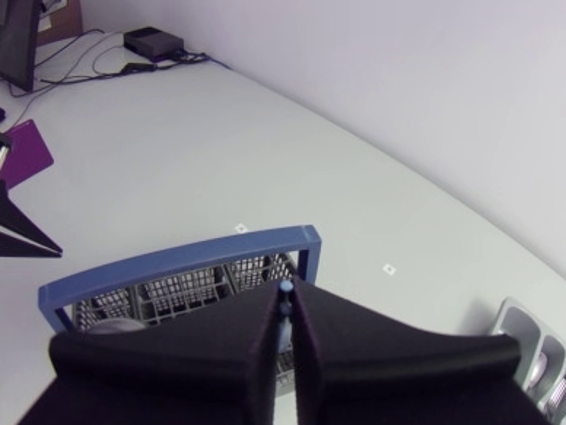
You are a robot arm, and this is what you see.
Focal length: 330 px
Prompt: Distance of the spot at x=37, y=386 from the lens in inches? A rough figure will do.
Response: 11

Prompt: Distance of the spot at x=541, y=72 from the lens in inches? A rough figure will do.
Response: 15

Prompt: Distance of the spot at x=359, y=218 from the lens in inches? A rough figure will do.
Response: 22

Prompt: Distance of the spot at x=502, y=273 from the lens in inches? A rough figure will do.
Response: 20

Prompt: Distance of the spot at x=280, y=208 from the lens in inches? A rough figure will do.
Response: 21

